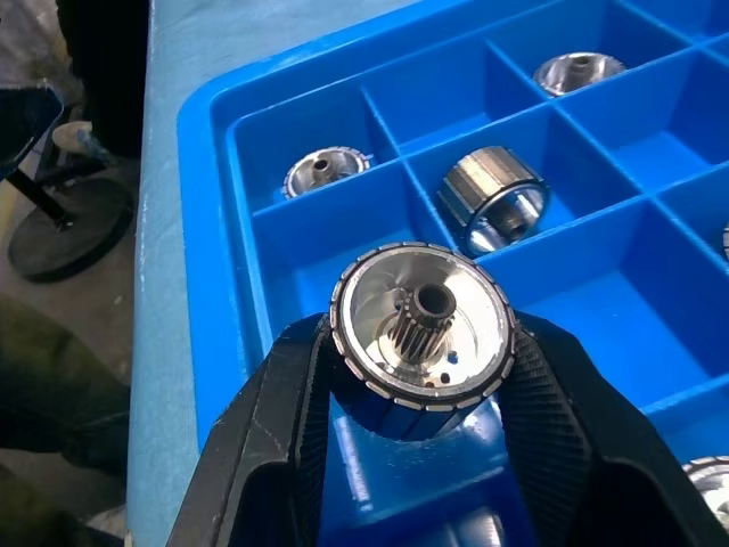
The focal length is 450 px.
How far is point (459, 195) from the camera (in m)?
0.14
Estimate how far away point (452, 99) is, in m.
0.19
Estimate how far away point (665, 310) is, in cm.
13.4
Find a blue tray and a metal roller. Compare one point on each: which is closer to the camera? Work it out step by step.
Blue tray: pixel (426, 84), depth ~ 18.6 cm
Metal roller: pixel (422, 319), depth ~ 8.0 cm
Depths: 8.0 < 18.6
Closer to the camera: metal roller
